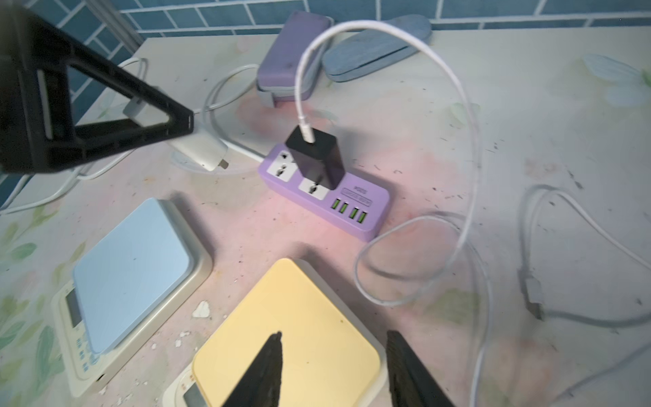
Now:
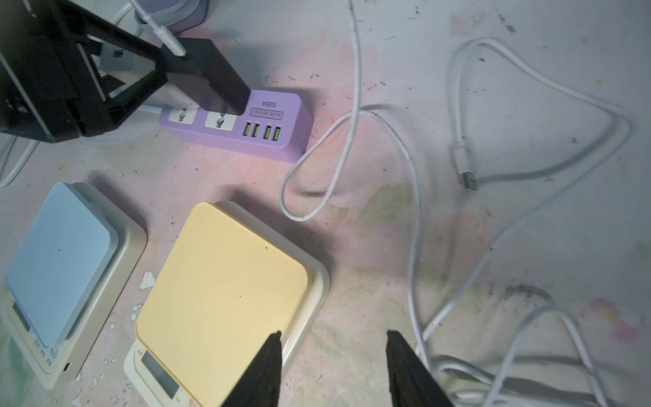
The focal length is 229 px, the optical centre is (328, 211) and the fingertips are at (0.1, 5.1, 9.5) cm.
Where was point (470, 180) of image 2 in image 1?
[540, 311]
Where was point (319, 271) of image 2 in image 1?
[384, 358]
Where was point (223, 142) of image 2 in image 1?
[310, 207]
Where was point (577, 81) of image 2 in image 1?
[641, 249]
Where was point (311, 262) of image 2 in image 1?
[379, 347]
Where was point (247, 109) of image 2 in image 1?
[339, 187]
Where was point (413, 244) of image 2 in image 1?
[479, 356]
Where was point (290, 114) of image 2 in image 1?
[378, 205]
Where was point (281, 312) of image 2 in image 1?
[348, 390]
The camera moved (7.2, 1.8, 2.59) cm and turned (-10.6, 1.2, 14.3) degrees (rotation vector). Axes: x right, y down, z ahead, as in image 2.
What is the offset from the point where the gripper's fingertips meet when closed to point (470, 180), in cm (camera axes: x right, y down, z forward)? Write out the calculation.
In image 1: (540, 311)
Lens distortion: small
Corrected for the turn = (540, 311) rotated by (10.6, -1.2, -14.3) degrees = (535, 213)
Disparity in x = 535 - 470 = 65 px
Pixels from centre = 535 - 328 = 207 px
Depth = (focal length · move right - pixels from centre · move ahead) / disparity = (229 · 7.2 - 207 · 2.59) / 65 = (1648.8 - 536.13) / 65 = 1112.67 / 65 = 17.1 cm
Right of the camera = (x - centre x) · depth / focal length = (470 - 328) · 17.1 / 229 = 10.6 cm
Down from the camera = (y - centre y) · depth / focal length = (180 - 211) · 17.1 / 229 = -2.3 cm
Offset = (right, down, depth) - fingertips = (10.6, -2.3, 17.1) - (0.1, 5.1, 9.5) = (10.5, -7.4, 7.6) cm
Is that point where the fingertips would close? no
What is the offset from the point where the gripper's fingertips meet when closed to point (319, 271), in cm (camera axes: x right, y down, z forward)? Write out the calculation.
In image 1: (384, 358)
Lens distortion: small
Corrected for the turn = (384, 358) rotated by (10.6, -1.2, -14.3) degrees = (401, 288)
Disparity in x = 401 - 319 = 82 px
Pixels from centre = 401 - 328 = 73 px
Depth = (focal length · move right - pixels from centre · move ahead) / disparity = (229 · 7.2 - 73 · 2.59) / 82 = (1648.8 - 189.07) / 82 = 1459.73 / 82 = 17.8 cm
Right of the camera ≈ -0.7 cm
Down from the camera ≈ 4.4 cm
Offset = (right, down, depth) - fingertips = (-0.7, 4.4, 17.8) - (0.1, 5.1, 9.5) = (-0.8, -0.7, 8.3) cm
Is that point where the fingertips would close? no
